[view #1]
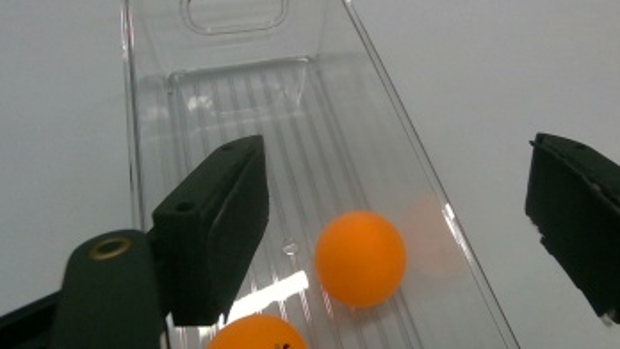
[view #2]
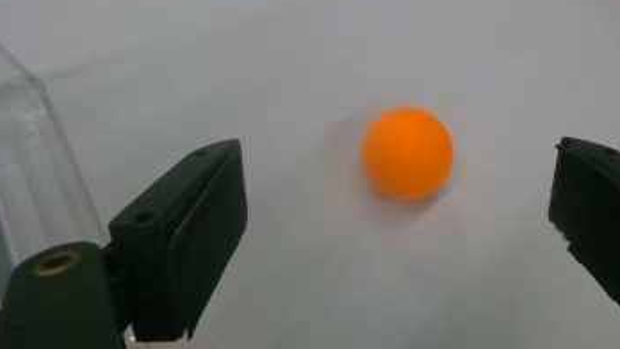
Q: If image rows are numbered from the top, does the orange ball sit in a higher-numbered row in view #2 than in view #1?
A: No.
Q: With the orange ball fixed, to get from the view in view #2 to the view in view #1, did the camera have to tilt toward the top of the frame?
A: Yes.
